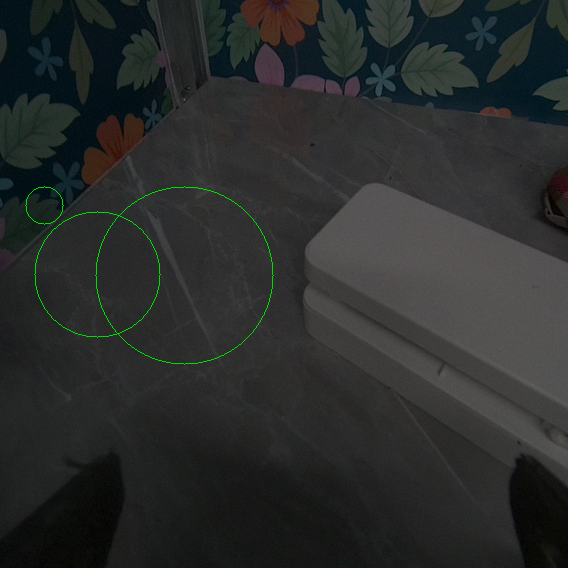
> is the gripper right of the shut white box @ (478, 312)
no
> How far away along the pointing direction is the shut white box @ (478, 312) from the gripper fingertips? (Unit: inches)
The approach depth from the fingertips to the shut white box @ (478, 312) is about 2.7 inches.
